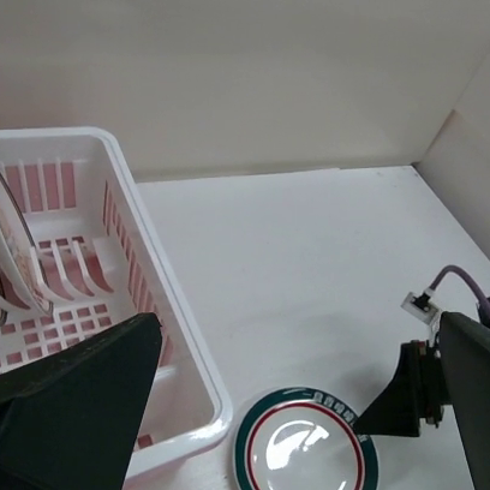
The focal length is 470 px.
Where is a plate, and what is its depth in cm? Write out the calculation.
Location: (306, 473)
Endpoints: (234, 464), (377, 464)
Size in pixels = 377 - 234 = 143 px
Physical size ~ 17.5 cm
Distance from the camera = focal length * physical size / size in pixels = 470 * 17.5 / 143 = 57.5 cm
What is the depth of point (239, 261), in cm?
71.9
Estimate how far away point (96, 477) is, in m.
0.108
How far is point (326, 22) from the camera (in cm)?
70.0
